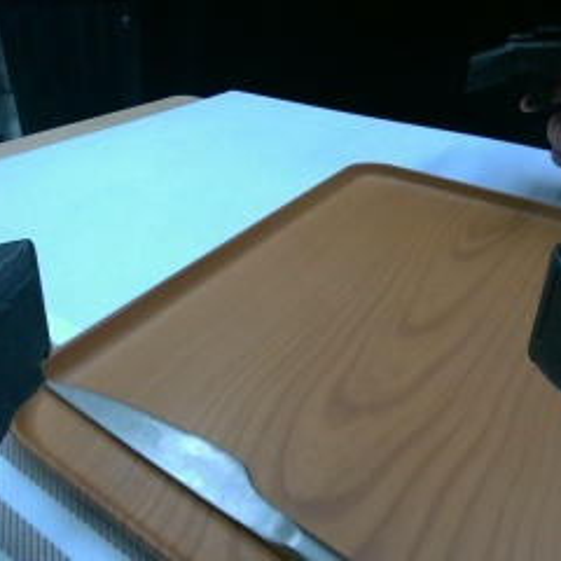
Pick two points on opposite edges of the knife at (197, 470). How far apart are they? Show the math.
Actual size: about 1.9 cm
Edge pixels: (186, 487), (214, 446)
Size in the image = sqrt((214 - 186)^2 + (487 - 446)^2) = 50 px
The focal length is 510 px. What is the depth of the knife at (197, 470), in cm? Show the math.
Depth = focal length * actual size / size in the image = 510 * 1.9 / 50 = 19.4 cm
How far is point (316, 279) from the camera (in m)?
0.313
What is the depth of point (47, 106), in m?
1.685
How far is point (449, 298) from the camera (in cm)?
30.3
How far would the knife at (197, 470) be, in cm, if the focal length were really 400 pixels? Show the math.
Depth = focal length * actual size / size in the image = 400 * 1.9 / 50 = 15.2 cm
